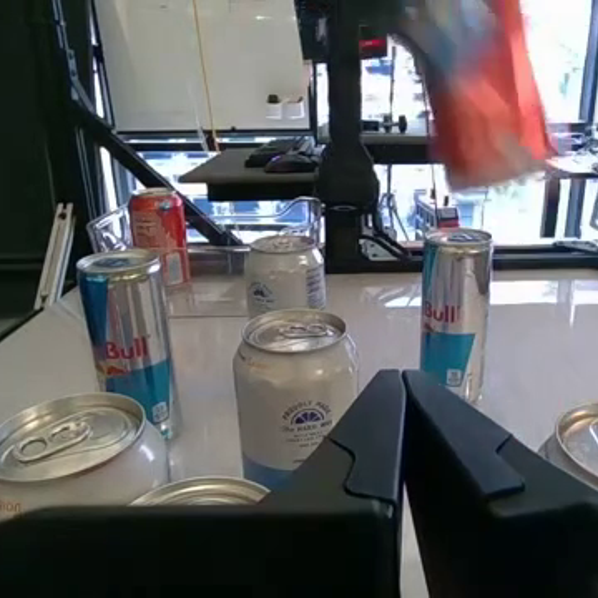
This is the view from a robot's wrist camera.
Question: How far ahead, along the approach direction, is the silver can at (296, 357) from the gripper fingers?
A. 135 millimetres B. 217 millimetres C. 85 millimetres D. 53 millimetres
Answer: A

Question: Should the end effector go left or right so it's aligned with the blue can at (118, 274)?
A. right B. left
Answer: B

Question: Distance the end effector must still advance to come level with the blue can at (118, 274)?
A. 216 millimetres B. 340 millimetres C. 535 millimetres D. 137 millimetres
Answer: A

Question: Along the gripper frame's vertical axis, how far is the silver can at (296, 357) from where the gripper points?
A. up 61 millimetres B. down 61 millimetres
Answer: B

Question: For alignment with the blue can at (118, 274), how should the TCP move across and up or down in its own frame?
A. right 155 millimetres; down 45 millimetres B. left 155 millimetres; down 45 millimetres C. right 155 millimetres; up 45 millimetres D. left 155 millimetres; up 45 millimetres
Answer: B

